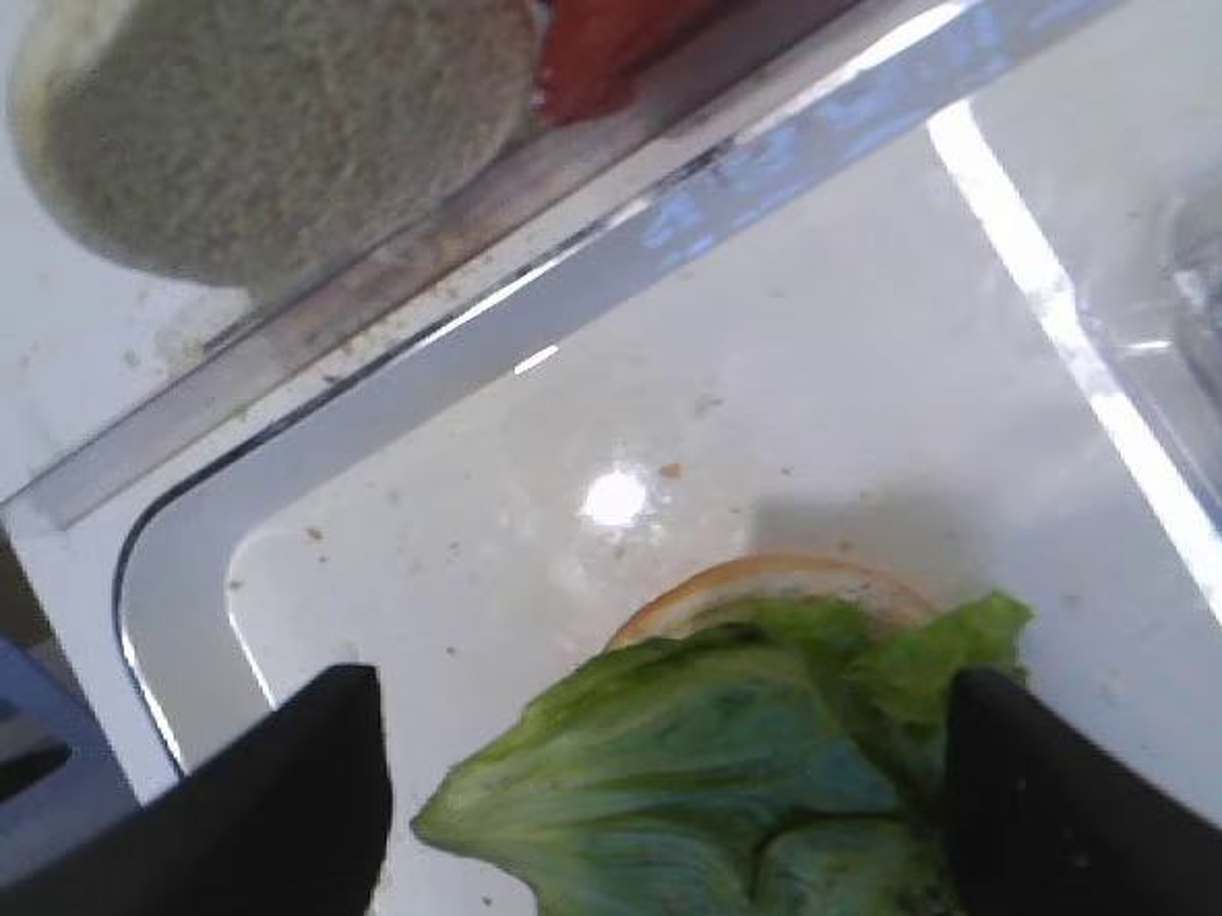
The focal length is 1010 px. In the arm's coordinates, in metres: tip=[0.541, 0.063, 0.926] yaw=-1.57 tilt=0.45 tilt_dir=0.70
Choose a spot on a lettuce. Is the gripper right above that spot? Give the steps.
Lettuce: pixel (710, 805)
Spot straight below the gripper: (757, 647)
Offset right in the image ~ -0.007 m
Offset up in the image ~ -0.025 m
Image right, in the arm's axes = (cos(yaw), sin(yaw)) = (cos(-1.57), sin(-1.57)) = (0.001, -1.000)
Image up, in the arm's axes = (-sin(yaw), cos(yaw)) = (1.000, 0.001)
Move = offset right * image right + offset up * image up = -0.007 * (0.001, -1.000) + (-0.025) * (1.000, 0.001) = (-0.025, 0.007) m
Goal = tip + move = (0.541, 0.063) + (-0.025, 0.007) = (0.516, 0.070) m
Length of the move = sqrt((-0.025)**2 + 0.007**2) = 0.026 m
Lined up (within 0.02 m)? 0.026 >= 0.02, so no
